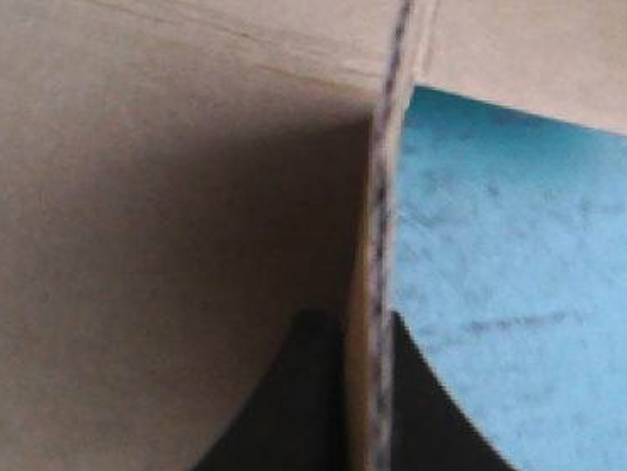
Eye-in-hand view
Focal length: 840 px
the point at (393, 9) depth (from camera) ... 188mm
the point at (474, 206) depth (from camera) ... 201mm
the point at (478, 419) depth (from camera) ... 205mm
the point at (366, 313) depth (from camera) ... 121mm
